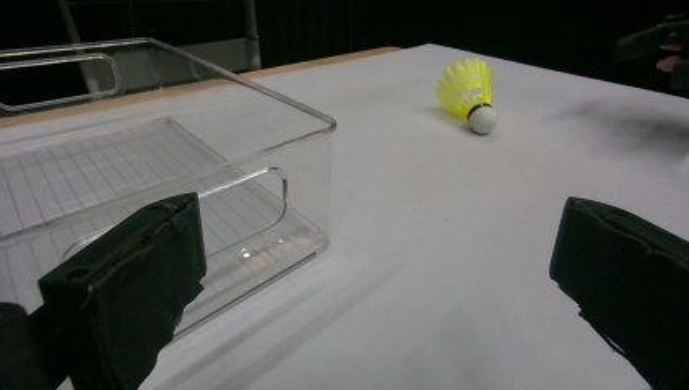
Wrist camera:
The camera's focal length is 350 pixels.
(1) What is the direct line distance between the point at (x=554, y=368) and the point at (x=621, y=229)?
(A) 19 centimeters (B) 8 centimeters (C) 12 centimeters
Solution: (C)
(2) Identify the one closer to the camera: the point at (x=41, y=137) or the point at (x=554, y=368).
(A) the point at (x=41, y=137) (B) the point at (x=554, y=368)
Solution: (B)
(3) How far into the scene is the point at (x=361, y=244), counting from the camera?
(A) 22 centimeters (B) 47 centimeters
Solution: (A)
(4) Would the point at (x=43, y=213) be more than 30 centimeters from the camera in this shot?
(A) Yes (B) No
Solution: (B)
(5) How far into the scene is the point at (x=186, y=330), counting from the camera?
(A) 16 centimeters (B) 8 centimeters (C) 4 centimeters
Solution: (A)
